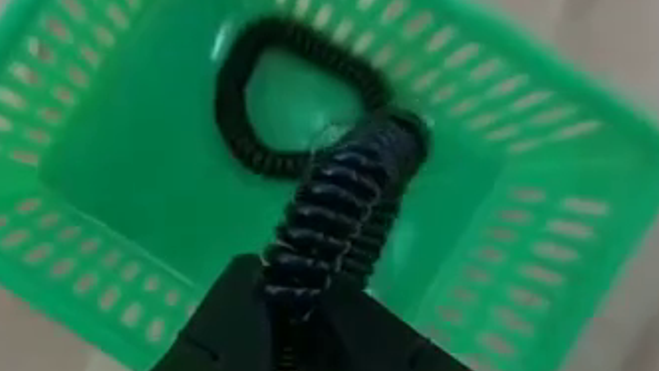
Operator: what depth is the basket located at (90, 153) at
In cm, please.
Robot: 18.9 centimetres
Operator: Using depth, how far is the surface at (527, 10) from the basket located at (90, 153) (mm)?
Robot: 146 millimetres
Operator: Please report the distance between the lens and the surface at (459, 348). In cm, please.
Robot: 18.7 centimetres
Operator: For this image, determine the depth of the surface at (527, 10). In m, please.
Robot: 0.216 metres
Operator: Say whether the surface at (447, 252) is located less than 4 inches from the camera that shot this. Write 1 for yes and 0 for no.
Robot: 0
